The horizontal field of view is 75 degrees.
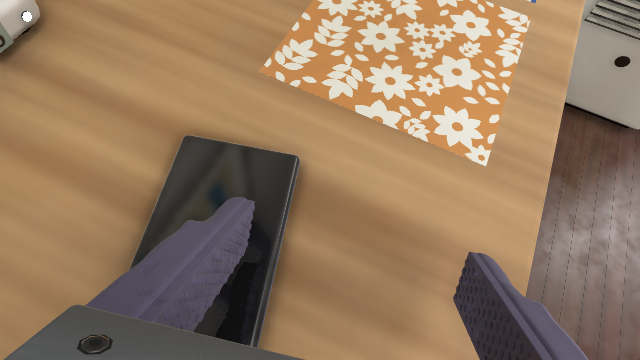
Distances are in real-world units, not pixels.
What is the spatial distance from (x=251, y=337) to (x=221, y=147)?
0.348 ft

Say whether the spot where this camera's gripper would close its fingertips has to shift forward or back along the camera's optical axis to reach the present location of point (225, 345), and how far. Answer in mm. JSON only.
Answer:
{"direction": "back", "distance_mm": 112}

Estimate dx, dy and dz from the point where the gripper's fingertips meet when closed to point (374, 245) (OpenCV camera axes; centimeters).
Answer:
(1.5, 0.5, 4.7)

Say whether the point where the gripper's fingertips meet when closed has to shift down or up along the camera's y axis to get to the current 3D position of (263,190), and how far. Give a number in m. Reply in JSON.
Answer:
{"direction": "up", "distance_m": 0.025}

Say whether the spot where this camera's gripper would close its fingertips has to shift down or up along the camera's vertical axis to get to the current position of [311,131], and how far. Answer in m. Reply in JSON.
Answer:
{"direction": "up", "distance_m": 0.061}

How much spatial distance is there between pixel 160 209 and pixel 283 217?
0.210ft

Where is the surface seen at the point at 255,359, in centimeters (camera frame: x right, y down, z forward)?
(-1.1, 2.9, 6.9)

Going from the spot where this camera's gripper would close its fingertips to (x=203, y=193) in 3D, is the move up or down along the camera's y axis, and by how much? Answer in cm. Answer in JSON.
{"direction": "up", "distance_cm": 2.3}

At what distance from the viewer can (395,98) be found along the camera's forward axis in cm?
28.3

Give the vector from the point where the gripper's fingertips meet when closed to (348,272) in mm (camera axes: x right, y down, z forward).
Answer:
(0, 18, 38)

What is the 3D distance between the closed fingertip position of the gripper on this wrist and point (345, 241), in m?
0.046

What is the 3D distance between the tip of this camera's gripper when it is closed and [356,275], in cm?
4.2

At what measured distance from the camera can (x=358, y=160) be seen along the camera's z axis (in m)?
0.256

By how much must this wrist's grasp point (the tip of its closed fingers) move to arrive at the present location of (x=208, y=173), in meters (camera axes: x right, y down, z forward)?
(-0.077, -0.034, 0.049)

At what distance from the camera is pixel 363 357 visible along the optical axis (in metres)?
0.200

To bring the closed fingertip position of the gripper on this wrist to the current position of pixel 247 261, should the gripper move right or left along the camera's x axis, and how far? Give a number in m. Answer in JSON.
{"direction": "left", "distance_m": 0.051}

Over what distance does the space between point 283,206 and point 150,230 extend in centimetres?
6.8

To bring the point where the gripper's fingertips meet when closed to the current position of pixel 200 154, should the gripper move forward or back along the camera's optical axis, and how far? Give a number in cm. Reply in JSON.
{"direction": "forward", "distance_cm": 5.5}

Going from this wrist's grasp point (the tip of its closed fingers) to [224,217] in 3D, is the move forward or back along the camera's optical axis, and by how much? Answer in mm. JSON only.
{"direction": "back", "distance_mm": 29}

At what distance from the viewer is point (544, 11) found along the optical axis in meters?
0.345
